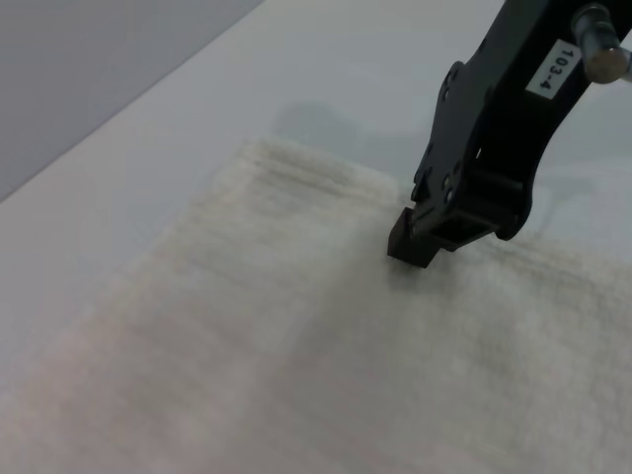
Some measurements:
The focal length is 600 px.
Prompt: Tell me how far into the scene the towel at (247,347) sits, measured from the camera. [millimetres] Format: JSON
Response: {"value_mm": 271}

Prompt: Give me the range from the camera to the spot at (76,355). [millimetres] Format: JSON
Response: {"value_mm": 282}

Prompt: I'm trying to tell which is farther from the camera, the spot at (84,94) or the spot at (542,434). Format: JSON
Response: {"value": "spot at (84,94)"}

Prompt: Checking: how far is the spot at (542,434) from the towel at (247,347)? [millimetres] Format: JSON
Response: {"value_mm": 126}

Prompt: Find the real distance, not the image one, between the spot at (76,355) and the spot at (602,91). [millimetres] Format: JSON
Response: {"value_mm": 325}

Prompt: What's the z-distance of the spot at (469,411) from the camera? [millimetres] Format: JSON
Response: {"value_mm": 237}

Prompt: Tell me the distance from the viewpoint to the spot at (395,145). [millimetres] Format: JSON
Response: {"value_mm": 353}

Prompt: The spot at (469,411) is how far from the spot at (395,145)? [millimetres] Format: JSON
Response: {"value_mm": 169}

